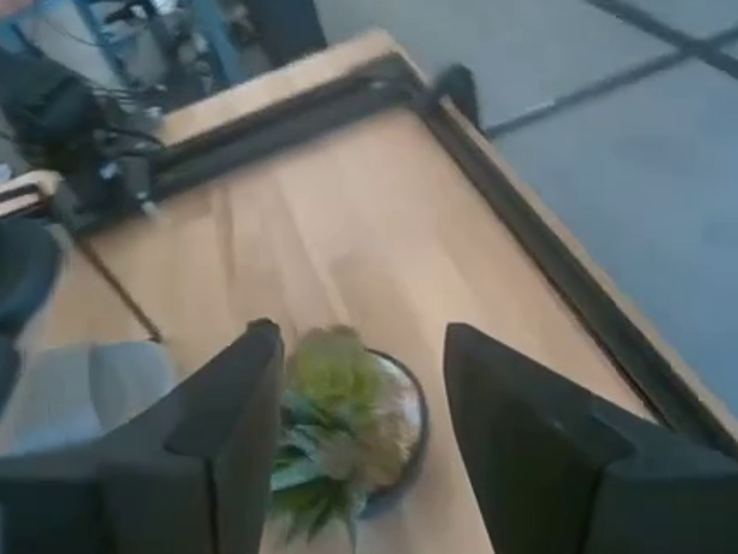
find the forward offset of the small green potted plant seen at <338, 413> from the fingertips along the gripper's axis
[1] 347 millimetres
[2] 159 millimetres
2

